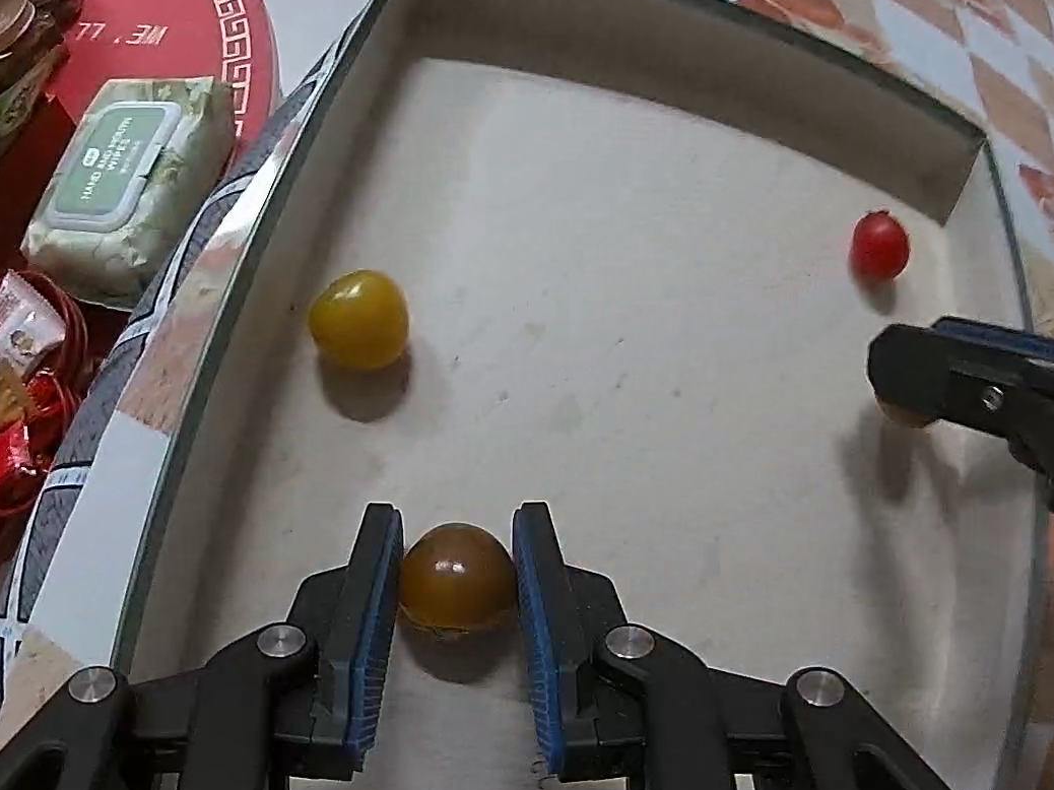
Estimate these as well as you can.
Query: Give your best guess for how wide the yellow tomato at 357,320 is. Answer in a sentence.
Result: The true width of the yellow tomato at 357,320 is 2.2cm.
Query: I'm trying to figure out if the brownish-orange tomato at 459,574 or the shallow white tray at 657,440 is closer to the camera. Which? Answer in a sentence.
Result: For the brownish-orange tomato at 459,574 versus the shallow white tray at 657,440, closer to the camera is the brownish-orange tomato.
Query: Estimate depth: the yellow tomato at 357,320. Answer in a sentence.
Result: Seen from the camera, the yellow tomato at 357,320 lies at a depth of 13.0cm.
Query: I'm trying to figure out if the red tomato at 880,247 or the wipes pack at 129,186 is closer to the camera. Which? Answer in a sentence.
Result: Between the red tomato at 880,247 and the wipes pack at 129,186, the lens is nearest to the red tomato.
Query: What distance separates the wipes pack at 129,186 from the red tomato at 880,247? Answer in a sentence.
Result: The red tomato at 880,247 lies at a distance from the wipes pack at 129,186 of about 36.1cm.
